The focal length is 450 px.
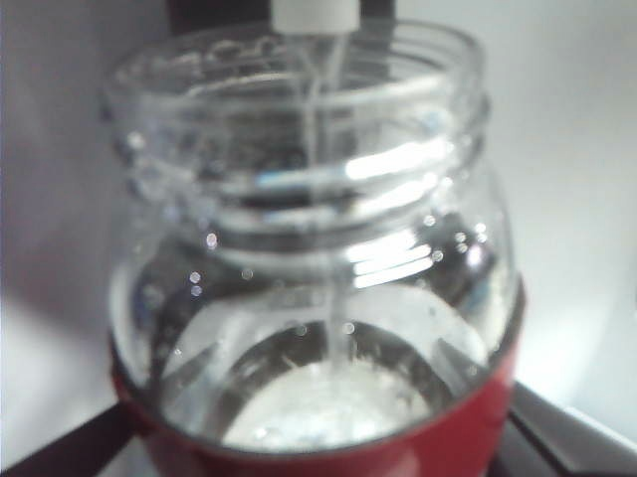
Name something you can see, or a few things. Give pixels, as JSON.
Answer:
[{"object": "red band", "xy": [468, 427]}, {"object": "water bottle", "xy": [318, 298]}]

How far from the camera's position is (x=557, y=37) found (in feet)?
0.748
